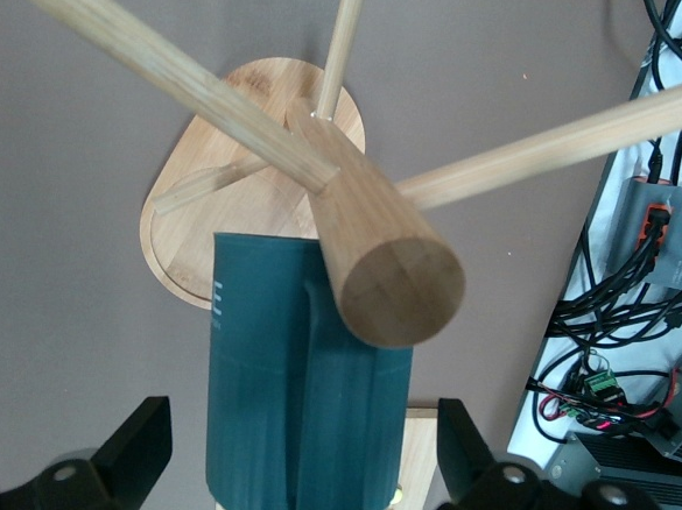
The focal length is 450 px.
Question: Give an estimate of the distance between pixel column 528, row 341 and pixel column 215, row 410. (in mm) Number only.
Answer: 402

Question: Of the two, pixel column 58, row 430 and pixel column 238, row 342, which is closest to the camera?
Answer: pixel column 238, row 342

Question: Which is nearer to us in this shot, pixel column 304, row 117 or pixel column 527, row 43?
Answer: pixel column 304, row 117

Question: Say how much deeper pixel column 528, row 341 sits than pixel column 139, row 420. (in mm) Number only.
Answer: 342

